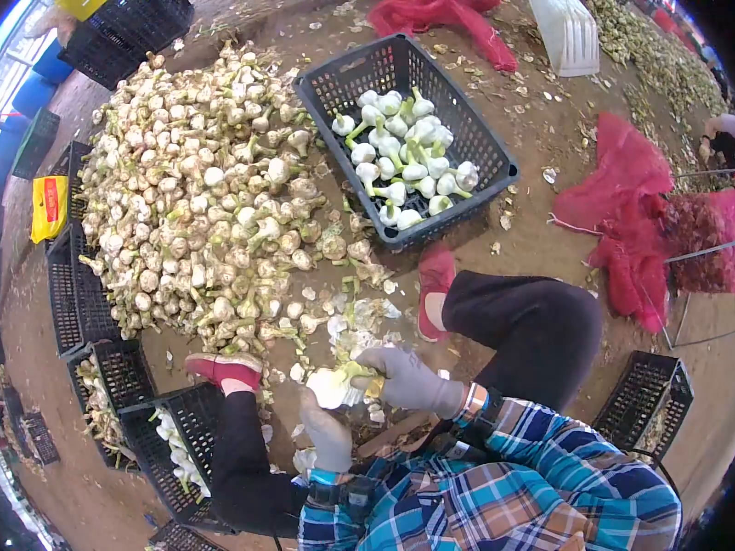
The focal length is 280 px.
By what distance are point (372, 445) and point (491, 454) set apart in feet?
1.42

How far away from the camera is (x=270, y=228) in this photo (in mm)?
615

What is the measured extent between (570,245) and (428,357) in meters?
0.53

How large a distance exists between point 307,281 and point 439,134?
0.49 metres

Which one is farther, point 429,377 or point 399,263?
point 399,263

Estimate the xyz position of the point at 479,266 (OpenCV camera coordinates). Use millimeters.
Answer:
(285, -23, 680)

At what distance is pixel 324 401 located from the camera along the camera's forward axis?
0.35 m

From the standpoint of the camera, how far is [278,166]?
0.63 metres

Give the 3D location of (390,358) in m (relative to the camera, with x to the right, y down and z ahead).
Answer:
(0.028, 0.100, 0.332)

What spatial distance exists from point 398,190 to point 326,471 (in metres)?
0.58

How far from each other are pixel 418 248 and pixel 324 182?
0.984 ft

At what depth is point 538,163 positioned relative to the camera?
2.233 ft

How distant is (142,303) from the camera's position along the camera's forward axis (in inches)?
24.69

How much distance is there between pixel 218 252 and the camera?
639 millimetres

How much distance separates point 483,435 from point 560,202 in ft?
2.26

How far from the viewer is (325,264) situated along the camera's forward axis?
71.4 cm

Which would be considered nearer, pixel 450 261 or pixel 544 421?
pixel 544 421

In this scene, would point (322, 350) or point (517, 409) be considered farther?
point (322, 350)

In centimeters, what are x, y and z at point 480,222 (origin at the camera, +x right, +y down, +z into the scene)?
(29.6, -13.8, 68.6)

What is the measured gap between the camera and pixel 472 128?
509 mm

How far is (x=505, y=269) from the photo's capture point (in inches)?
26.99
